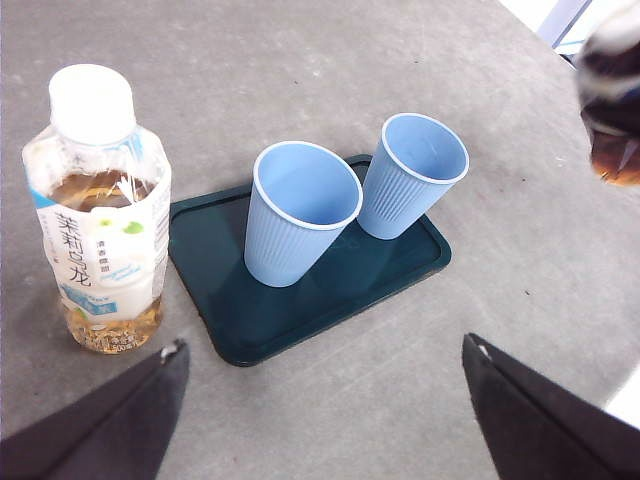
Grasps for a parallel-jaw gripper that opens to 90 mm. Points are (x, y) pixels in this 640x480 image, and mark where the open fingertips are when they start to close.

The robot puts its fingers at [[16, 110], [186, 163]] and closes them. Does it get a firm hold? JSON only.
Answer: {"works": true}

